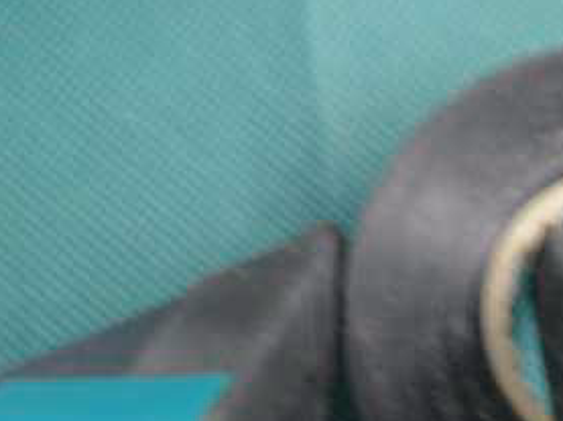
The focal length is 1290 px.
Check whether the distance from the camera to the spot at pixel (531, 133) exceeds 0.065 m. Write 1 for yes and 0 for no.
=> 1
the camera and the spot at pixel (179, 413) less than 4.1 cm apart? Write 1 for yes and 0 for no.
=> 0
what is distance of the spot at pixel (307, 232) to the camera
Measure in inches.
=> 5.7 in
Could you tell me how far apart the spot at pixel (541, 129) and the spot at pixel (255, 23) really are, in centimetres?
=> 4.7 cm
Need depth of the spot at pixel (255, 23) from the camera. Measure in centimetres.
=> 17.1 cm
